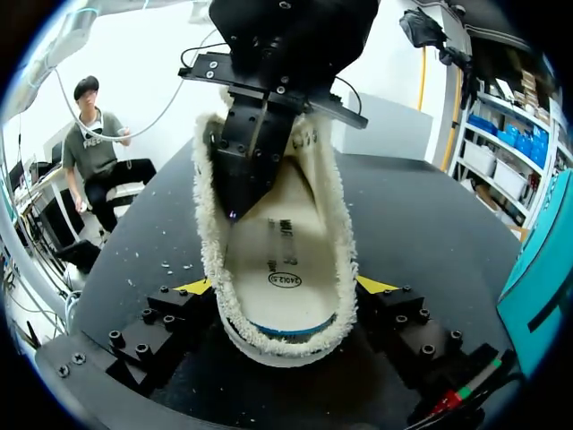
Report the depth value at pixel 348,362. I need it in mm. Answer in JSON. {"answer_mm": 79}
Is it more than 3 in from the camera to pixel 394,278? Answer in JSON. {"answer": true}
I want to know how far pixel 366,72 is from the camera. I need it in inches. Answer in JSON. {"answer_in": 50.1}
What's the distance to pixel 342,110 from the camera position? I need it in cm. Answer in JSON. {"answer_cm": 11.2}
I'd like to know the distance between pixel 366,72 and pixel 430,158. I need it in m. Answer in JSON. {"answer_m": 1.198}
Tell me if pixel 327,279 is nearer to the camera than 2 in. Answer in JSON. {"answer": false}
